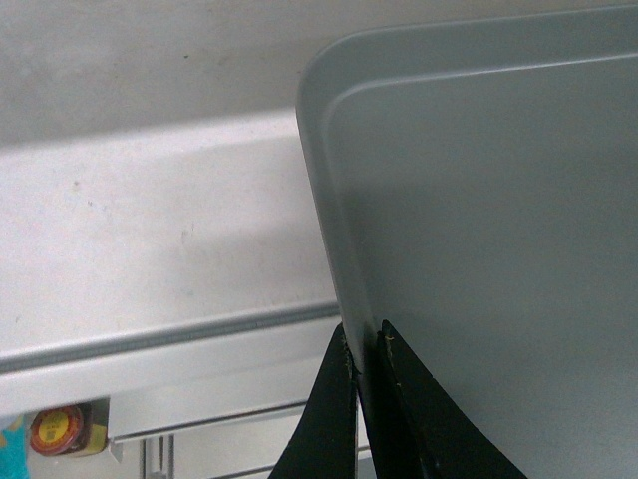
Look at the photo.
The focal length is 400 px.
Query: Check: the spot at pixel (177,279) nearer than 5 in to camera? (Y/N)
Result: N
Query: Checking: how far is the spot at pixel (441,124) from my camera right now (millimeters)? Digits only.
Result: 136
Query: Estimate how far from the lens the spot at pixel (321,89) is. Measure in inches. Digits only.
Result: 5.3
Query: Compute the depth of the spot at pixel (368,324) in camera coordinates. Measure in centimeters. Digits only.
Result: 9.7
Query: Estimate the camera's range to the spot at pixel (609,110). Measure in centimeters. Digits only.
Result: 14.4
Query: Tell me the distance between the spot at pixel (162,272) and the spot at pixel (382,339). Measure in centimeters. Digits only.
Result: 13.8
